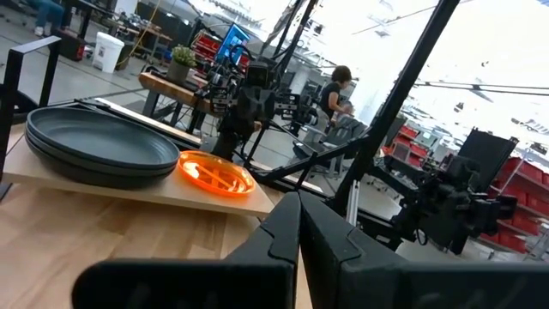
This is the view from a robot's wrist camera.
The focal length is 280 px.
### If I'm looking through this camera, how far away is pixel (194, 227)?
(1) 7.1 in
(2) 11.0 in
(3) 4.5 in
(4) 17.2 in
(4)

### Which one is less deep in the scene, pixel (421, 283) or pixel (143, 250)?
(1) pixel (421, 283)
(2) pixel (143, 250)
(1)

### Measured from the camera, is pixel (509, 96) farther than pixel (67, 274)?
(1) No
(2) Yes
(2)

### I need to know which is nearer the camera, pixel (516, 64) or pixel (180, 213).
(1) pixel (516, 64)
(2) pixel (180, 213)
(2)

